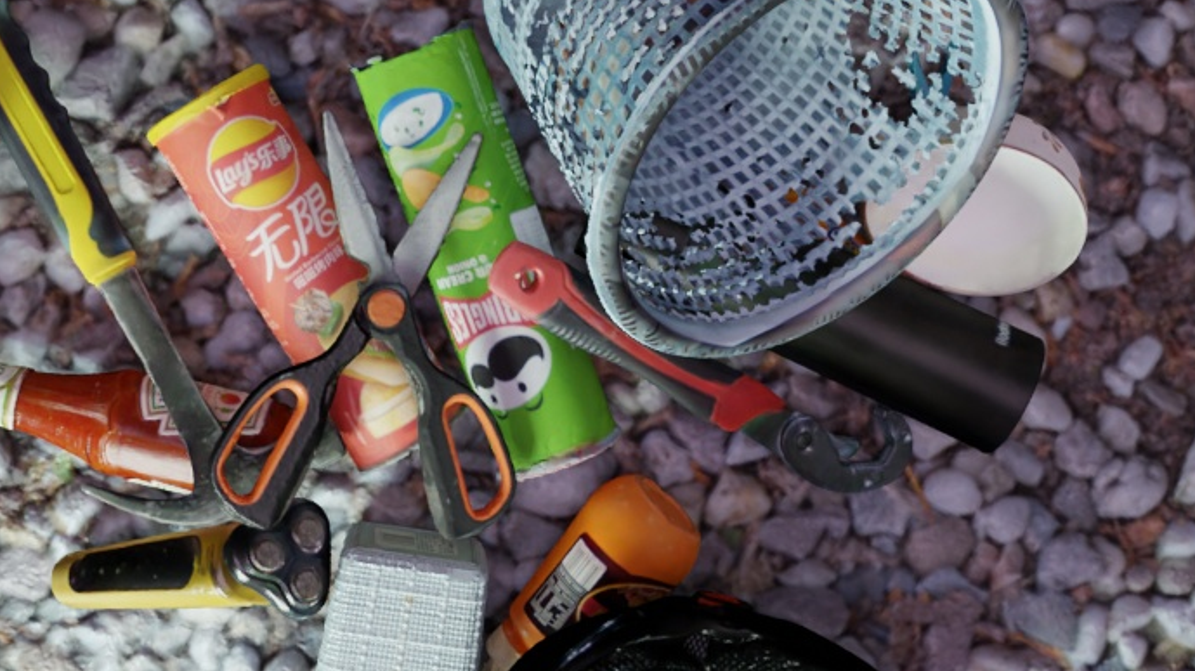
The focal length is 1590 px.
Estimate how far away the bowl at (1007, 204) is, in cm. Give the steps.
Edge pixels: (1049, 129), (937, 288)
Actual span across the view: about 10.3 cm
Span in the image = sqrt((1049 - 937)^2 + (288 - 129)^2) = 194 px
Distance from the camera = focal length * actual span / span in the image = 1590 * 10.3 / 194 = 84.4 cm
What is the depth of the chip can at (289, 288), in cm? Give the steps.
Edge pixels: (197, 97), (410, 447)
Actual span across the view: about 21.8 cm
Span in the image = sqrt((410 - 197)^2 + (447 - 97)^2) = 410 px
Distance from the camera = focal length * actual span / span in the image = 1590 * 21.8 / 410 = 84.5 cm
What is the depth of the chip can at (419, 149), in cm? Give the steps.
Edge pixels: (410, 50), (564, 468)
Actual span across the view: about 23.7 cm
Span in the image = sqrt((564 - 410)^2 + (468 - 50)^2) = 445 px
Distance from the camera = focal length * actual span / span in the image = 1590 * 23.7 / 445 = 84.7 cm
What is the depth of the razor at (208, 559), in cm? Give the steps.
Edge pixels: (53, 570), (332, 570)
Actual span across the view: about 14.8 cm
Span in the image = 332 - 53 = 279 px
Distance from the camera = focal length * actual span / span in the image = 1590 * 14.8 / 279 = 84.3 cm
